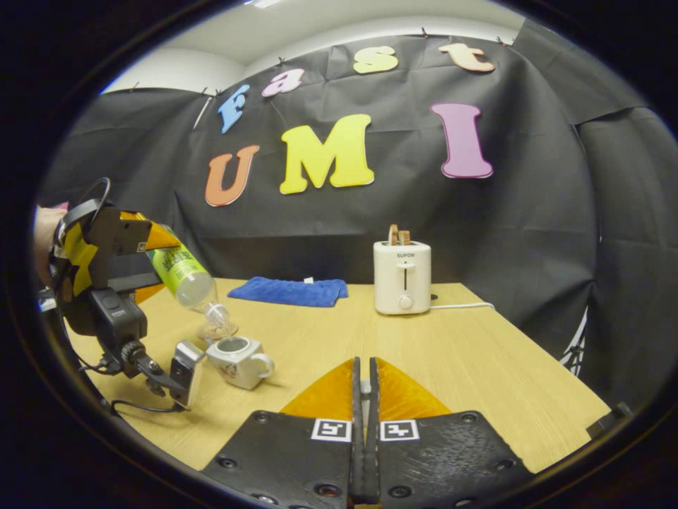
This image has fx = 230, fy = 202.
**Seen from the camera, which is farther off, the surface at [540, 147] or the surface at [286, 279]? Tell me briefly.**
That would be the surface at [286, 279].

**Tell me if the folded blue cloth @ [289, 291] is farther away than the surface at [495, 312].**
yes

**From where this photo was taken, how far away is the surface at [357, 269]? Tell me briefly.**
The depth is 0.743 meters.

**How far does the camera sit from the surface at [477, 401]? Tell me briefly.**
It's roughly 0.156 meters from the lens.

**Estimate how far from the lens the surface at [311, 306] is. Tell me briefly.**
Around 0.558 meters.

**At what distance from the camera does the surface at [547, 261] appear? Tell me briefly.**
Around 0.450 meters.

